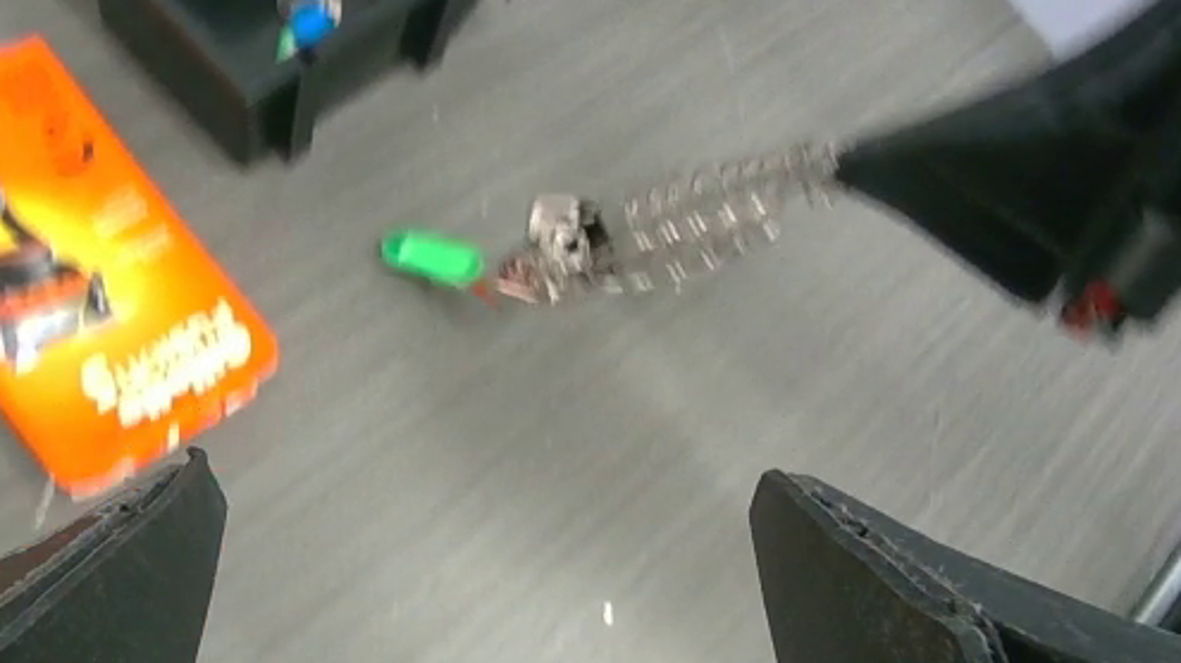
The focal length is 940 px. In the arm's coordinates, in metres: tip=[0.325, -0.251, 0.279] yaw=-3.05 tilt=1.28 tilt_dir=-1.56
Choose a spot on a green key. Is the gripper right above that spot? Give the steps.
Green key: pixel (435, 258)
Going straight down, the gripper lands at: (328, 654)
Error right in the image: about 0.033 m
Error up in the image: about 0.174 m
Image right, in the arm's axes = (cos(yaw), sin(yaw)) = (cos(-3.05), sin(-3.05)) = (-0.996, -0.091)
Image up, in the arm's axes = (-sin(yaw), cos(yaw)) = (0.091, -0.996)
Move = error right * image right + error up * image up = 0.033 * (-0.996, -0.091) + 0.174 * (0.091, -0.996) = (-0.017, -0.176) m
Goal = tip + move = (0.325, -0.251) + (-0.017, -0.176) = (0.308, -0.427) m
Distance to move = sqrt((-0.017)^2 + (-0.176)^2) = 0.177 m
Lined up (within 0.02 m)? 0.177 >= 0.02, so no
